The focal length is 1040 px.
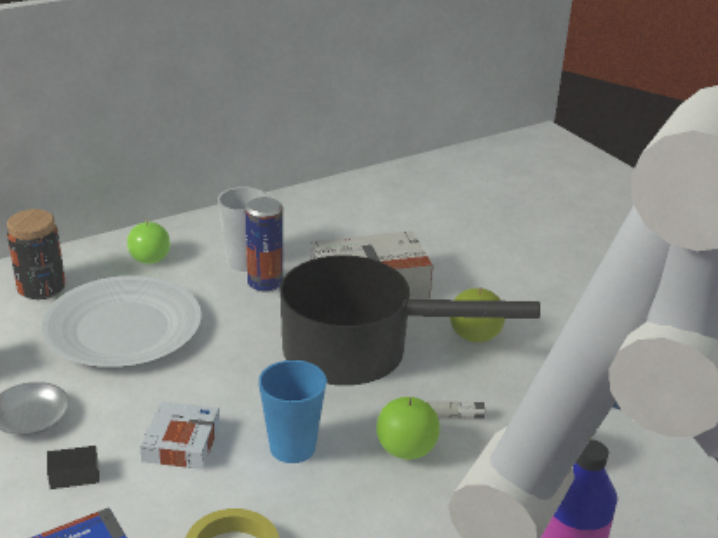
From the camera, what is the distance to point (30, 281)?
1.454 metres

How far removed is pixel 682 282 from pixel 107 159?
1.087m

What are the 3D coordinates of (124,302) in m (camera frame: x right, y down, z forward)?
(-0.335, 0.047, 1.474)

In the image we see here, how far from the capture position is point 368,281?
143.7cm

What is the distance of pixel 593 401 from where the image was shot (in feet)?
2.578

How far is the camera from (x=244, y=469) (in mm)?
1201

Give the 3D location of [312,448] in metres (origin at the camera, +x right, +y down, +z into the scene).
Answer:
(-0.054, 0.211, 1.215)

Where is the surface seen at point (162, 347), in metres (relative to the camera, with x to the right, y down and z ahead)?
(-0.261, 0.105, 1.374)

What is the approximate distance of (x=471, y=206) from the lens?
5.750 ft

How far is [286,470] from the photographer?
120.1cm

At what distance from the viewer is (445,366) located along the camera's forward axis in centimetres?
137.9

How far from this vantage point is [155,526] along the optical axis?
3.676ft

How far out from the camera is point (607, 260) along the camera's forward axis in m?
0.739
